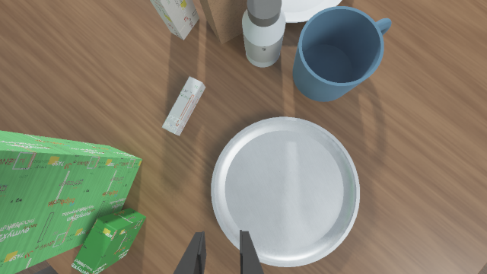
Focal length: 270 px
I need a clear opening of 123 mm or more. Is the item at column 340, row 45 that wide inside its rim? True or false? false
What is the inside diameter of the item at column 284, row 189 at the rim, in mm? 154 mm
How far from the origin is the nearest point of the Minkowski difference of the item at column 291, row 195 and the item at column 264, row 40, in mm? 65 mm
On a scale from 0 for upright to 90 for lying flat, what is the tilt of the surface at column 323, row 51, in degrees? 90°
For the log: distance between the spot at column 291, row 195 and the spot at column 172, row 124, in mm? 156 mm
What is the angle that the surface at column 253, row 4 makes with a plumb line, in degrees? 90°
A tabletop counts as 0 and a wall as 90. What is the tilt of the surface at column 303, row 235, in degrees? 0°
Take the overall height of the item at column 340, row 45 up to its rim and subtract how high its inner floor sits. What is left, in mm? 68 mm
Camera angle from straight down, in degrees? 7°
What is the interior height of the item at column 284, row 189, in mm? 10 mm
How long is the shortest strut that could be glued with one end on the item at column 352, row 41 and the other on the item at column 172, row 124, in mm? 104 mm
